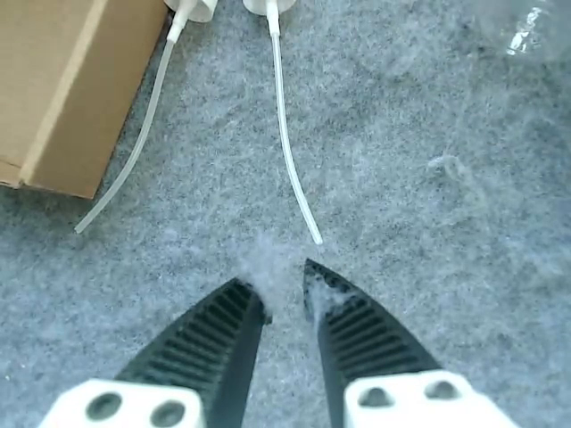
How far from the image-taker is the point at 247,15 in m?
0.182

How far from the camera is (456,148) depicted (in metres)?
0.165

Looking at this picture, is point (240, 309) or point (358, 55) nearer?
point (240, 309)

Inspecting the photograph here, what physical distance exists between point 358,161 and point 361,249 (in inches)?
1.44

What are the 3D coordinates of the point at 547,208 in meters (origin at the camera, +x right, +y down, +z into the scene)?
(0.102, -0.002, 0.158)

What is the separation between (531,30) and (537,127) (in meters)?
0.041

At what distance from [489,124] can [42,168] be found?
0.562 ft

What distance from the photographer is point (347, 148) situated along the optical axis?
170mm

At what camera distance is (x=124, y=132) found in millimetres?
183

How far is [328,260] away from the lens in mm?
166

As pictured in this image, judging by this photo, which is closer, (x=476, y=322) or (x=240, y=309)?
(x=240, y=309)

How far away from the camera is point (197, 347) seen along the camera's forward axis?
94 mm

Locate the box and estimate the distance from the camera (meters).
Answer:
(62, 89), 0.142 meters

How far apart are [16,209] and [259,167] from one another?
0.115 meters

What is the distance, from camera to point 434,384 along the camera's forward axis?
76mm

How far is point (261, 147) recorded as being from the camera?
175mm

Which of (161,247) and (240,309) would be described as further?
(161,247)

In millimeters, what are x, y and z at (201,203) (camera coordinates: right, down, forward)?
(-37, -4, 175)
